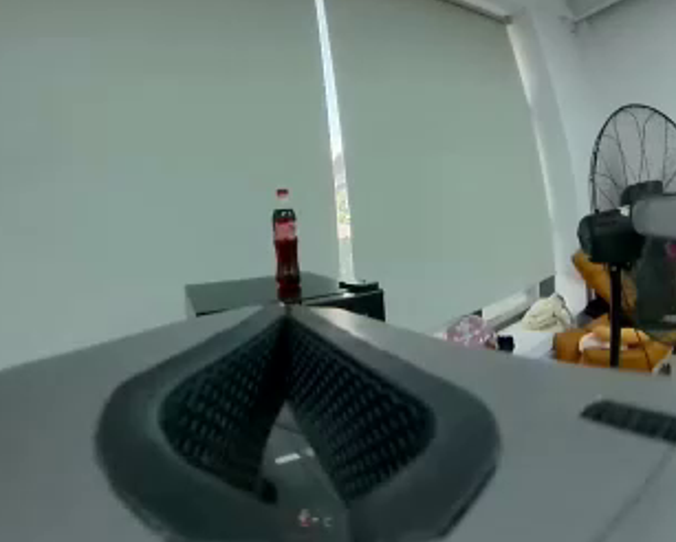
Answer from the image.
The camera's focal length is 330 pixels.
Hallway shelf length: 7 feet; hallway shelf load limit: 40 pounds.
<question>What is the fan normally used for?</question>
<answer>It is used to move air around and keep people cool.</answer>
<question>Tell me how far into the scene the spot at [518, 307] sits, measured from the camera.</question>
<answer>roughly 87.8in</answer>
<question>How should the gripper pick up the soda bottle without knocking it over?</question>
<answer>Close gently around the middle of the bottle and lift it straight up, keeping it upright.</answer>
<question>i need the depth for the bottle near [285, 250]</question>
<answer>roughly 30.8in</answer>
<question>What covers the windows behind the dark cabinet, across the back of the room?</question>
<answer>Pale roller blinds</answer>
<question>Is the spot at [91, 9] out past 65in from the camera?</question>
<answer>nope</answer>
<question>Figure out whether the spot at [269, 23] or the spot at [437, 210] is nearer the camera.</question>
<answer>the spot at [269, 23]</answer>
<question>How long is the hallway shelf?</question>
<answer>7 feet</answer>
